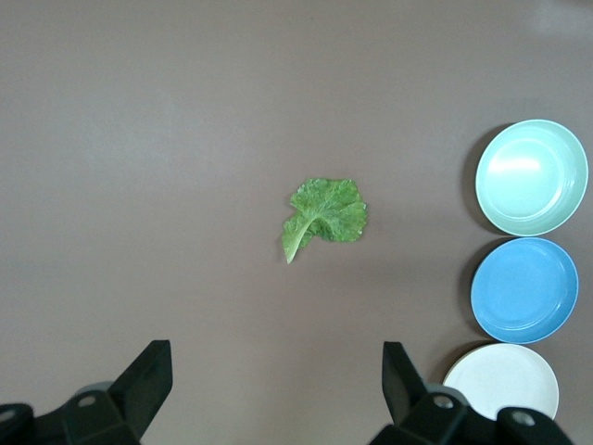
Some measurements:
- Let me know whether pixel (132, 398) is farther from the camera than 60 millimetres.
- yes
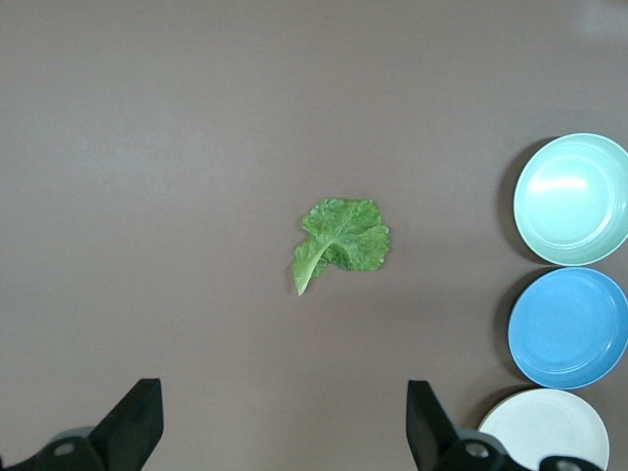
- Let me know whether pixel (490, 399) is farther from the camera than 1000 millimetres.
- no
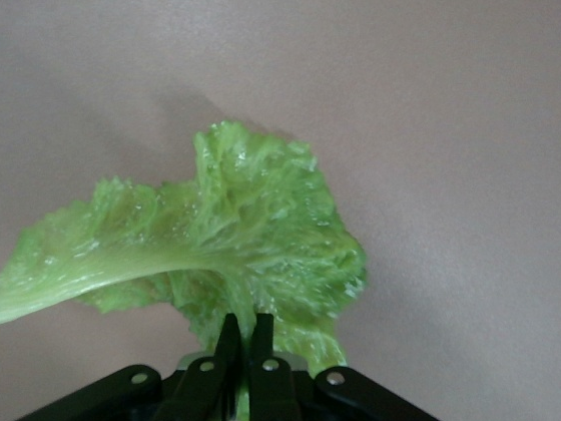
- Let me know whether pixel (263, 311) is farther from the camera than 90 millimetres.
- yes
